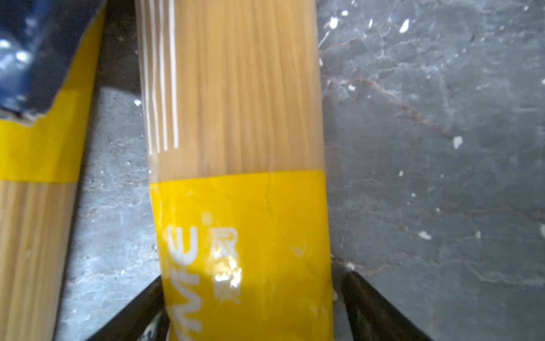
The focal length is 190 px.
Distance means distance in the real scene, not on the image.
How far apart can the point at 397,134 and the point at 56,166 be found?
6.59 inches

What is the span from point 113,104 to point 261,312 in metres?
0.12

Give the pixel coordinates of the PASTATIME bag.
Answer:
[245,236]

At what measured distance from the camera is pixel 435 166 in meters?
0.10

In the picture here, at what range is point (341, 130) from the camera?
0.327ft

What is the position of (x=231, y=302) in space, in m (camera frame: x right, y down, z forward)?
(-0.010, 0.041, 0.064)

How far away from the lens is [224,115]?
2.85 inches

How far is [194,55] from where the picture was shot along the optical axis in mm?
74

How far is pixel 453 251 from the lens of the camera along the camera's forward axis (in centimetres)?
9.7

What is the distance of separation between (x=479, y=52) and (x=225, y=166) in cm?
14.1

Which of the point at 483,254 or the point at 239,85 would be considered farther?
the point at 483,254

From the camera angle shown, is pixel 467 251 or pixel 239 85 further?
pixel 467 251

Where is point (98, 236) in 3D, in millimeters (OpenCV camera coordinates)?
(-86, 33, 101)

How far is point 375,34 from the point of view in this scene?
100 mm

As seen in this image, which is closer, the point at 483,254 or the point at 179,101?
the point at 179,101

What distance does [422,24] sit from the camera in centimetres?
10.0

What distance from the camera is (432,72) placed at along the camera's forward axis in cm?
9.9

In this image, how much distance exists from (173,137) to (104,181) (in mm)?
59
